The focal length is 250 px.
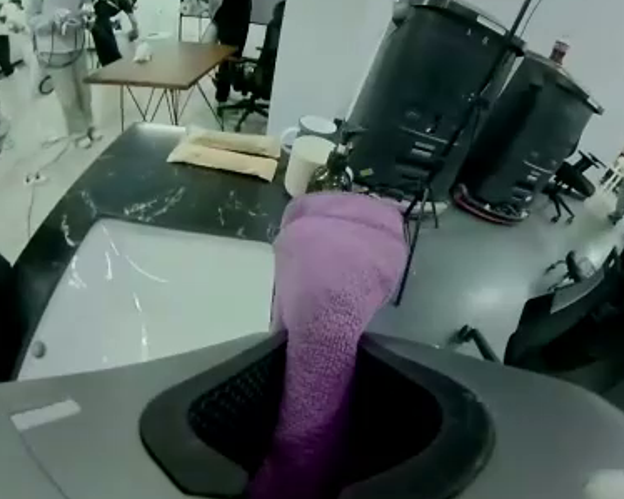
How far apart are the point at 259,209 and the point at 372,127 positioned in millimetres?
827

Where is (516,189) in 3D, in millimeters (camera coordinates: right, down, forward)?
(1300, -341, 1307)

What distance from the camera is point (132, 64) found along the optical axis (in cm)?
100.2

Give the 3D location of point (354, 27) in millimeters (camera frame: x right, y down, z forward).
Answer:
(129, -668, 586)

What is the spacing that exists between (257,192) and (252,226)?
0.08 m

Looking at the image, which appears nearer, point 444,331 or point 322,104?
point 322,104

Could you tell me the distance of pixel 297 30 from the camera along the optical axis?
23.30 inches

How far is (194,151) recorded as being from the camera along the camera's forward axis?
1.405 feet

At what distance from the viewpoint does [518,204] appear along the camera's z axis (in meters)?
1.41

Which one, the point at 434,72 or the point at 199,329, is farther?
the point at 434,72

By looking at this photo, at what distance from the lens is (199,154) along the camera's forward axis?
429 mm

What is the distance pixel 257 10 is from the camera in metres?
1.86

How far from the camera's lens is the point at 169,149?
1.472 feet

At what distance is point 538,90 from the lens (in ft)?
2.93

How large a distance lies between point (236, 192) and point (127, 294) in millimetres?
234

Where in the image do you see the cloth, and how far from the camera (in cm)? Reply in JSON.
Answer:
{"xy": [326, 306], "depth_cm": 10.6}

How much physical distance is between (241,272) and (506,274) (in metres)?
1.50

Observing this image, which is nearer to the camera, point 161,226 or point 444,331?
point 161,226
